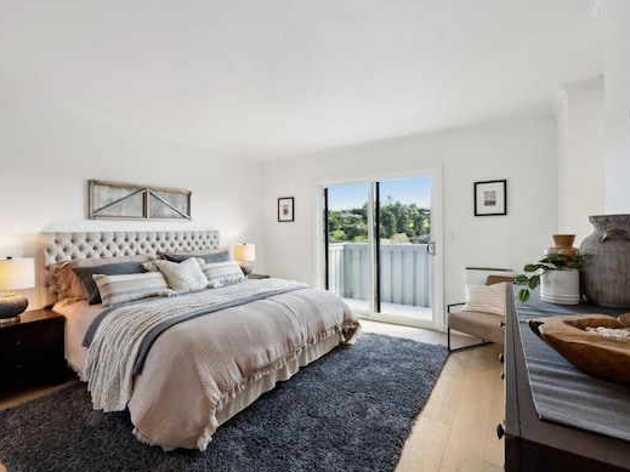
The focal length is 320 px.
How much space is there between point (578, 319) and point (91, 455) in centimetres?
238

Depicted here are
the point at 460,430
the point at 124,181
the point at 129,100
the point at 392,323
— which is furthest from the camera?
the point at 392,323

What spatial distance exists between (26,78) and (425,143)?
3.97 metres

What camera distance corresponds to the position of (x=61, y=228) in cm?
307

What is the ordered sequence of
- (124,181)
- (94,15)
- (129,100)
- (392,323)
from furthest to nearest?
(392,323), (124,181), (129,100), (94,15)

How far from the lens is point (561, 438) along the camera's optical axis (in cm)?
47

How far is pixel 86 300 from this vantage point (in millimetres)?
2759

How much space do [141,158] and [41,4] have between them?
2190 mm

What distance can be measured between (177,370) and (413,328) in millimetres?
3103

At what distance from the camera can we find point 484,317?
3.16 metres

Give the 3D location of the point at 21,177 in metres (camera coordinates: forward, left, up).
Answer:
(2.79, 2.62, 0.52)

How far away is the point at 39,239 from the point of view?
290 cm

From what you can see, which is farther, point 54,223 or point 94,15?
point 54,223

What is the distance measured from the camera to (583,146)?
267 centimetres

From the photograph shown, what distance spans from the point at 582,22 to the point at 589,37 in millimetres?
224

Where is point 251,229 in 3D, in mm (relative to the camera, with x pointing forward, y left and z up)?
(5206, 1030, 99)

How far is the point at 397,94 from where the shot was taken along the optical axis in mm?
2822

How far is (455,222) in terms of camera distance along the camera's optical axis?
3900mm

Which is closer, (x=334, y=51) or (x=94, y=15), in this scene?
(x=94, y=15)

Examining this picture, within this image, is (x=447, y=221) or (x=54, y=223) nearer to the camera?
(x=54, y=223)

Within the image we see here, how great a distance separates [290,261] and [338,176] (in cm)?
153

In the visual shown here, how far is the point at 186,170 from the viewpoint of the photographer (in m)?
4.21

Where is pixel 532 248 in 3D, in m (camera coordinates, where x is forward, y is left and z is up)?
(3.51, -2.31, -0.13)
